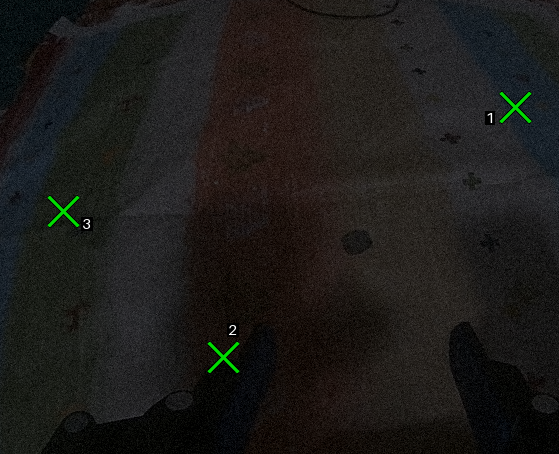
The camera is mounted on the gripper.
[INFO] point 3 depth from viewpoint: 31.1 centimetres
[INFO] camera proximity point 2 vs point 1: Point 2
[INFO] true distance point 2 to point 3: 21.3 centimetres
